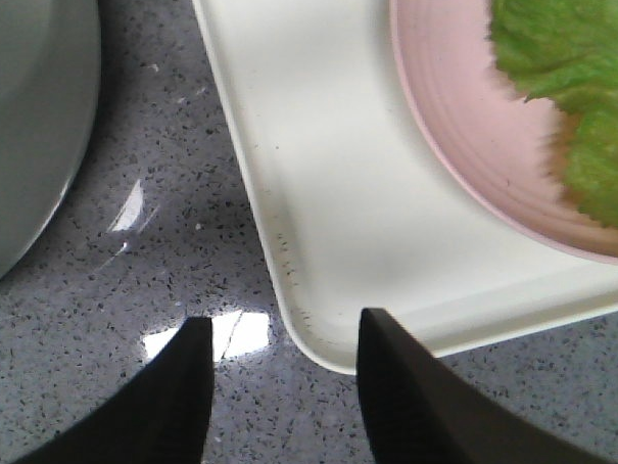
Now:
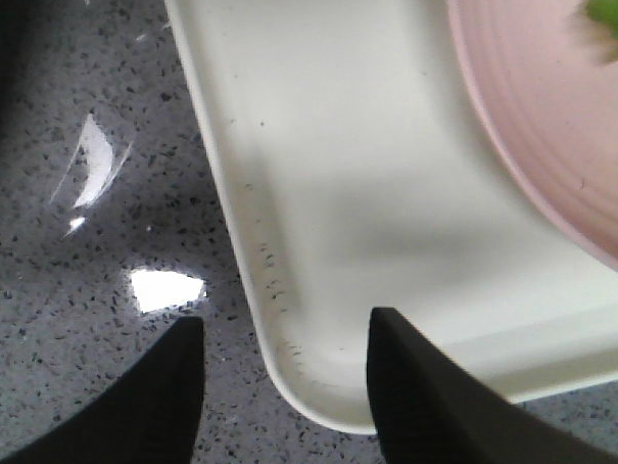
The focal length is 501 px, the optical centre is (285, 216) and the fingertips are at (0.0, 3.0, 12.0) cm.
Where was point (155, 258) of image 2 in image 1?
[201, 247]
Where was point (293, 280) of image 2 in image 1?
[302, 262]
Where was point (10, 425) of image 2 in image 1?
[86, 381]
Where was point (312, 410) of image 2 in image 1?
[318, 356]
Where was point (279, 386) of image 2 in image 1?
[293, 338]
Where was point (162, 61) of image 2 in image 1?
[207, 108]
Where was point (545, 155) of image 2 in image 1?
[478, 163]
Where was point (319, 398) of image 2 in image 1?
[323, 349]
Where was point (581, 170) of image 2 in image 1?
[506, 173]
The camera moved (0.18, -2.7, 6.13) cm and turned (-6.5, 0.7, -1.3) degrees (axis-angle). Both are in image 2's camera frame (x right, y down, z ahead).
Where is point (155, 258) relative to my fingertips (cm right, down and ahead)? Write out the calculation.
Match in image 1: (201, 247)
Lens distortion: small
Corrected for the turn = (201, 247) rotated by (6.5, -0.7, 1.3) degrees = (195, 188)
Shift in y = 188 − 258 = -70 px
Pixels from centre = 188 − 216 = -28 px
Depth = (focal length × move down − pixels from centre × move ahead) ÷ shift = (501 × (-2.7) − (-28) × 6.13) ÷ (-70) = (-1352.7 − (-171.64)) ÷ (-70) = -1181.06 ÷ (-70) = 16.9 cm
Right of the camera = (x − centre x) × depth ÷ focal length = (155 − 285) × 16.9 ÷ 501 = -4.4 cm
Down from the camera = (y − centre y) × depth ÷ focal length = (258 − 216) × 16.9 ÷ 501 = 1.4 cm
From the fingertips = (right, down, depth) − fingertips = (-4.4, 1.4, 16.9) − (0.0, 3.0, 12.0) = (-4.4, -1.6, 4.9) cm
Is that point where the fingertips would close? no
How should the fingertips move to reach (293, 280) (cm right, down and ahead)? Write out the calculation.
Match in image 1: (302, 262)
Lens distortion: small
Corrected for the turn = (302, 262) rotated by (6.5, -0.7, 1.3) degrees = (295, 205)
Shift in y = 205 − 280 = -75 px
Pixels from centre = 205 − 216 = -11 px
Depth = (focal length × move down − pixels from centre × move ahead) ÷ shift = (501 × (-2.7) − (-11) × 6.13) ÷ (-75) = (-1352.7 − (-67.43)) ÷ (-75) = -1285.27 ÷ (-75) = 17.1 cm
Right of the camera = (x − centre x) × depth ÷ focal length = (293 − 285) × 17.1 ÷ 501 = 0.3 cm
Down from the camera = (y − centre y) × depth ÷ focal length = (280 − 216) × 17.1 ÷ 501 = 2.2 cm
From the fingertips = (right, down, depth) − fingertips = (0.3, 2.2, 17.1) − (0.0, 3.0, 12.0) = (0.3, -0.8, 5.1) cm
Is that point where the fingertips would close? no
